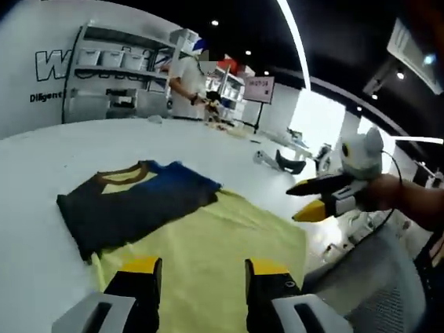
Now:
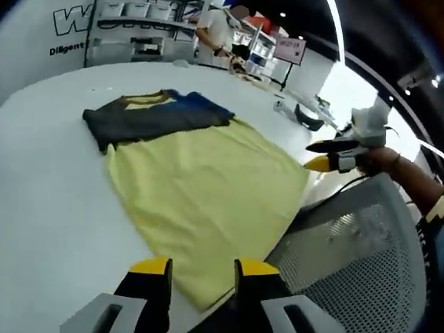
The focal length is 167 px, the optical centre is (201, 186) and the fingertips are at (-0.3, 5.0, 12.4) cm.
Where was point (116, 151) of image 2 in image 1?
[101, 262]
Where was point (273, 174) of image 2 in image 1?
[273, 253]
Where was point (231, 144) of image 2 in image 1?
[224, 226]
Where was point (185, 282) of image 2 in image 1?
out of view
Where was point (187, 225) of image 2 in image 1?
out of view
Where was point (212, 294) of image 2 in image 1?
out of view
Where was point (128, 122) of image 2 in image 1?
[108, 216]
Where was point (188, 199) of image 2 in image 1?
[193, 312]
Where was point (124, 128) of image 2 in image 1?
[105, 227]
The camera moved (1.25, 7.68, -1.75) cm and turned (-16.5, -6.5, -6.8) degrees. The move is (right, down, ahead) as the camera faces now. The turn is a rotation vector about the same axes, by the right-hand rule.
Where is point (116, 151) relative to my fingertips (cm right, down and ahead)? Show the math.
Match in image 1: (101, 262)
Lens distortion: too large to triangulate
Estimated depth ≈ 21.4 cm
Right of the camera ≈ -12.2 cm
Down from the camera ≈ -5.0 cm
From the fingertips = (right, down, depth) − fingertips = (-12.2, -5.0, 21.4) − (-0.3, 5.0, 12.4) = (-11.9, -10.0, 9.0) cm
Is that point where the fingertips would close? no
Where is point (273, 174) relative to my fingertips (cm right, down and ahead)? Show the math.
Match in image 1: (273, 253)
Lens distortion: too large to triangulate
Estimated depth ≈ 28.7 cm
Right of the camera ≈ 13.2 cm
Down from the camera ≈ -2.2 cm
From the fingertips = (right, down, depth) − fingertips = (13.2, -2.2, 28.7) − (-0.3, 5.0, 12.4) = (13.5, -7.2, 16.3) cm
Is that point where the fingertips would close? no
